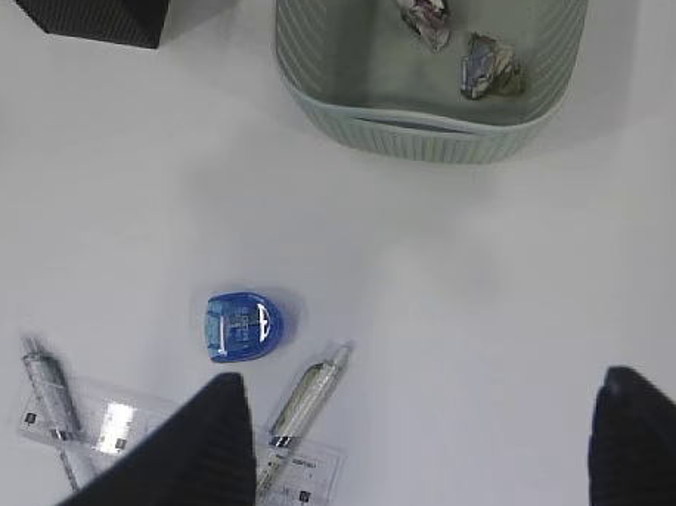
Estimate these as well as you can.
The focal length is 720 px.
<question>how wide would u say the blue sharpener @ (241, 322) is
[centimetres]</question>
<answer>4.1 cm</answer>
